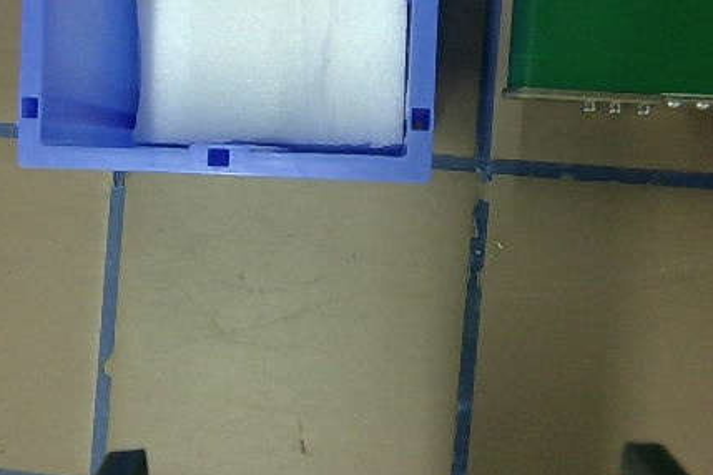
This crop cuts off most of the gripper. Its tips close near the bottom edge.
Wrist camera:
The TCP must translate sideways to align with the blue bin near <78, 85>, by 5.6 inches to the left.
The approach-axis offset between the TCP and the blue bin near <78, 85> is 10.4 inches.
